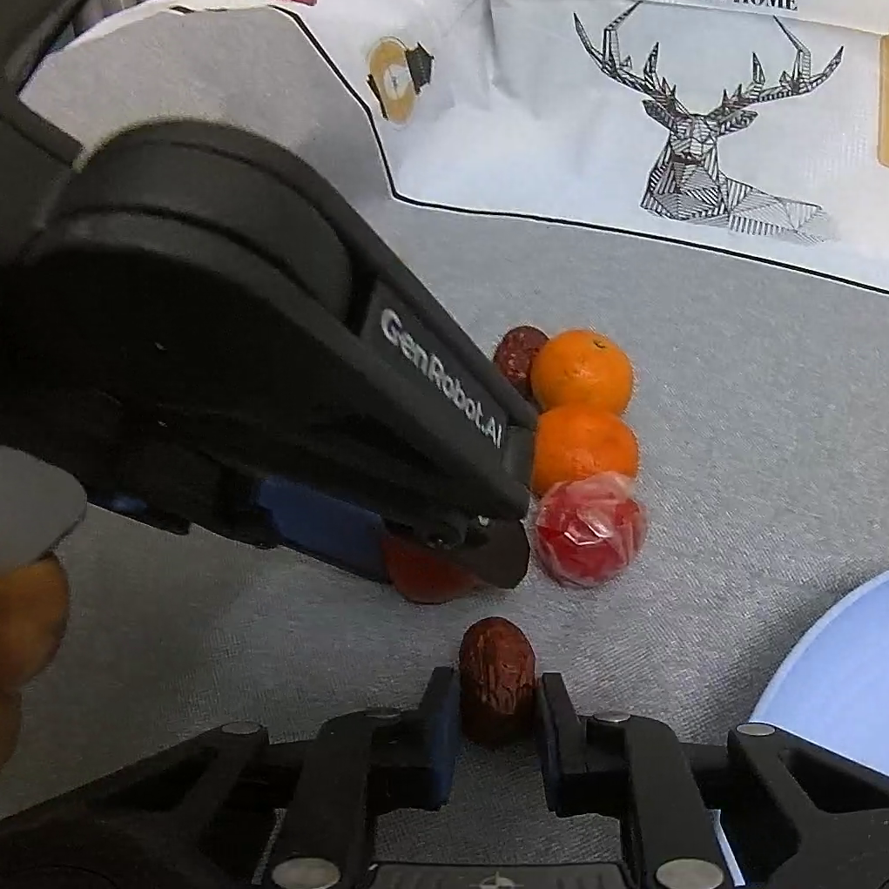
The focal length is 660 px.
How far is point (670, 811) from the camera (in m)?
0.070
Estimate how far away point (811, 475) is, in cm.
21.8
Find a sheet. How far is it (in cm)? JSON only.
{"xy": [809, 107], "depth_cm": 33.1}
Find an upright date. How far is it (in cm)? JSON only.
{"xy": [497, 677], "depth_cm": 14.7}
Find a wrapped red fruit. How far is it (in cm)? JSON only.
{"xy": [589, 531], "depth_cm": 17.8}
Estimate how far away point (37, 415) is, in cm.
7.9
